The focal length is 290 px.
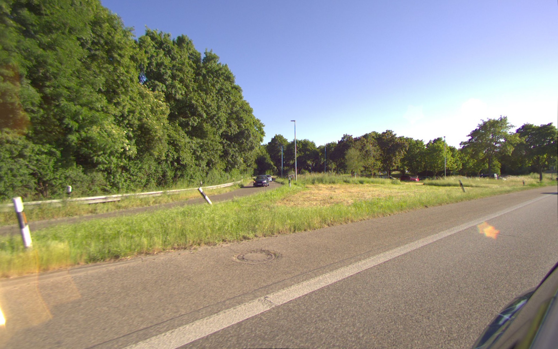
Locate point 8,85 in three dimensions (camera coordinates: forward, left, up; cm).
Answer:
(1064, 984, 303)

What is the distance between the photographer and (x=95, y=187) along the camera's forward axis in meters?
16.2

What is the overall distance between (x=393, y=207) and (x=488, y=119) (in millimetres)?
65987

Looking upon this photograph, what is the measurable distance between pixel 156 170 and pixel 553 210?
22.8m

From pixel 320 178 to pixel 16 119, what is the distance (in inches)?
1180

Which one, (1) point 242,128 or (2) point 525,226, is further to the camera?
(1) point 242,128

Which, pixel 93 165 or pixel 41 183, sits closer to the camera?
pixel 41 183

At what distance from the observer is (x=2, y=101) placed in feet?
38.8

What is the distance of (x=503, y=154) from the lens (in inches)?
2434

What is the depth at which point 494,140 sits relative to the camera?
194 ft

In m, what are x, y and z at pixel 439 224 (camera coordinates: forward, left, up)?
(8.58, -4.88, -1.52)

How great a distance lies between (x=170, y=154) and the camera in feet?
73.3

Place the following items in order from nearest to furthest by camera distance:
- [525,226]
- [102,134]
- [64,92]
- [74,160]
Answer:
[525,226] < [64,92] < [102,134] < [74,160]

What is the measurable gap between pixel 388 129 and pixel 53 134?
69.8m

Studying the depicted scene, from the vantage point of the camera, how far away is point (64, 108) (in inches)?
505

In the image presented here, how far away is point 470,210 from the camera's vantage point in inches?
464

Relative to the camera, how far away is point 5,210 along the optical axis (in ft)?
34.0

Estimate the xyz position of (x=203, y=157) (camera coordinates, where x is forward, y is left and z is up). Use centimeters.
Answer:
(2762, 686, 123)

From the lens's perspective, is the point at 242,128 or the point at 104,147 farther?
the point at 242,128

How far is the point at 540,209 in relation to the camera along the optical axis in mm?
12401

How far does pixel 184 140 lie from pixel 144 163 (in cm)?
634

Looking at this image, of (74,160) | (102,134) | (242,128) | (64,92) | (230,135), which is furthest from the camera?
(242,128)

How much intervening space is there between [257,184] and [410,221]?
28253 millimetres
